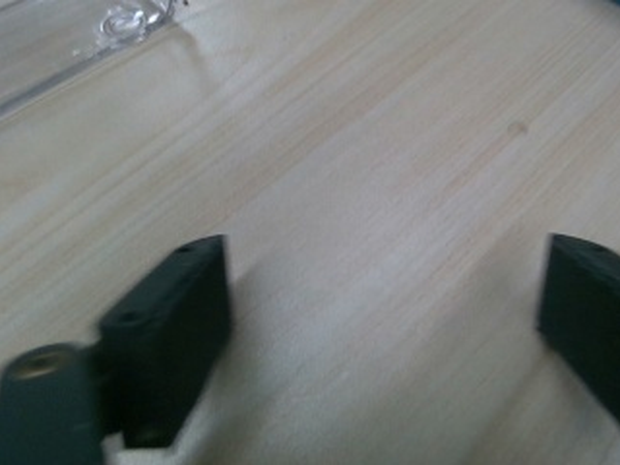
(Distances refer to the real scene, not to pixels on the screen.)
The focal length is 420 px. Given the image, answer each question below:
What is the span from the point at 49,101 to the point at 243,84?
0.063 meters

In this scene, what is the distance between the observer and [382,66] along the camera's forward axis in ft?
0.468

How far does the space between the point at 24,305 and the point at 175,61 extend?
90mm

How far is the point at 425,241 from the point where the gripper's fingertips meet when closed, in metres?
0.013

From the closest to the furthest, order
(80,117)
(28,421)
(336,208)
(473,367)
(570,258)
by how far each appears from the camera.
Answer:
(28,421)
(570,258)
(473,367)
(336,208)
(80,117)

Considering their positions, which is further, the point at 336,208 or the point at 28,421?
the point at 336,208

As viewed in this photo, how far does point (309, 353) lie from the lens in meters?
0.101

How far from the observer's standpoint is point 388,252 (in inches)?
4.39

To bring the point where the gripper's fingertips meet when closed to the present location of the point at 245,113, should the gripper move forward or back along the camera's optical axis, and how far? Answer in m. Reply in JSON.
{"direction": "forward", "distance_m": 0.025}

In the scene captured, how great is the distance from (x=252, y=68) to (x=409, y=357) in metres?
0.107

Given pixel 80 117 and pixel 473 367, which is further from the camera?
pixel 80 117

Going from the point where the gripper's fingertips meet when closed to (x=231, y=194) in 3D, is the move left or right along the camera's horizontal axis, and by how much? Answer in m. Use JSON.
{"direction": "left", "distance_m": 0.042}

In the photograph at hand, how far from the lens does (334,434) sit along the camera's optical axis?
0.093m

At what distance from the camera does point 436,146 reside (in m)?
0.126

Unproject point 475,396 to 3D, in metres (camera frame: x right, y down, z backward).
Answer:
(0.038, 0.038, -0.094)

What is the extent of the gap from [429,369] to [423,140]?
0.225 feet

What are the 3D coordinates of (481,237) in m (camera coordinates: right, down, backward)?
(0.047, 0.001, -0.112)

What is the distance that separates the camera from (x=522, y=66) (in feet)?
0.460

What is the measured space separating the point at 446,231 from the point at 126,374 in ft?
0.277

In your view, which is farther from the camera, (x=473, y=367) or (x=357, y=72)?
(x=357, y=72)

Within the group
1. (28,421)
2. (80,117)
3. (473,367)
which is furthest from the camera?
(80,117)

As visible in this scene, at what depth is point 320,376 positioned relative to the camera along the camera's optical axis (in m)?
0.098

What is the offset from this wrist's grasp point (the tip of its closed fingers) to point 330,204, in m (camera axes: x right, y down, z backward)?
(-0.014, -0.014, -0.008)

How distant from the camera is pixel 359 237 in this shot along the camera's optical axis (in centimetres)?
11.4

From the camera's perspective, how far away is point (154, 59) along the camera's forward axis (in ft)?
0.489

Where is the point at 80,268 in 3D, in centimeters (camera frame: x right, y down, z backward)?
(-6.0, 0.9, -11.5)

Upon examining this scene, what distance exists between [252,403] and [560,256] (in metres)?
0.073
